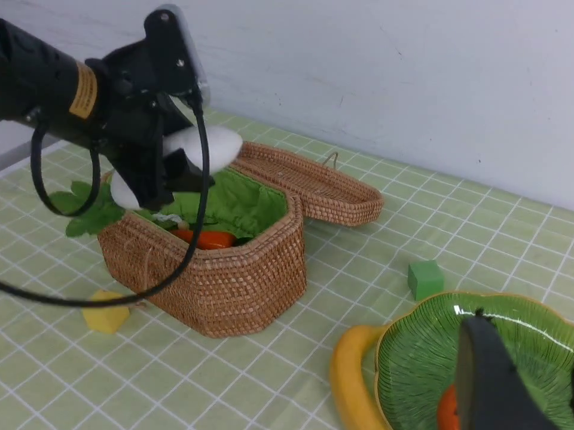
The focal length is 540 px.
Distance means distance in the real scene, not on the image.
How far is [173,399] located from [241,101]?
0.690 metres

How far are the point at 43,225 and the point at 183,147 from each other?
50.2 cm

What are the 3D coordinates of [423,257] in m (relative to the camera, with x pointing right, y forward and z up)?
(0.188, 0.736, -0.058)

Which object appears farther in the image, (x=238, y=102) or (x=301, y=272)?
(x=238, y=102)

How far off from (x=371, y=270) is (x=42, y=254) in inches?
18.53

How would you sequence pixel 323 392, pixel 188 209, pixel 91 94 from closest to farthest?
1. pixel 91 94
2. pixel 323 392
3. pixel 188 209

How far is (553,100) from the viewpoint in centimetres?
72.5

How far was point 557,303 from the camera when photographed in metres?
0.649

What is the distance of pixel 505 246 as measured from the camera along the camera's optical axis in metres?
0.741

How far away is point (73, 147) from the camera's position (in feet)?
3.482

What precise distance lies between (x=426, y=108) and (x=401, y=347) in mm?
432

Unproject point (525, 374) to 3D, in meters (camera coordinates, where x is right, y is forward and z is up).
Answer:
(0.257, 0.569, -0.173)

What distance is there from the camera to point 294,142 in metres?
1.032

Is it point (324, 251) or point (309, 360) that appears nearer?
point (309, 360)

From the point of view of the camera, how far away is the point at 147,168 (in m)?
0.445

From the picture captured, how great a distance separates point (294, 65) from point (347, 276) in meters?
0.445

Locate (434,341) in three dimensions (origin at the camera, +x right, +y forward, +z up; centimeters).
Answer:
(16.5, 59.7, -14.2)

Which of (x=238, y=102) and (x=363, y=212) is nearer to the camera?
(x=363, y=212)

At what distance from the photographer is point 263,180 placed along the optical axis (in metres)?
0.681

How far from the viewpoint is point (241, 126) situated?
1.100 metres

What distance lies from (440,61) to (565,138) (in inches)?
8.28

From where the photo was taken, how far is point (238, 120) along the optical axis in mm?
1129

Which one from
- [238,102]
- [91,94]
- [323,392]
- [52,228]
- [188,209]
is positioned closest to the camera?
[91,94]
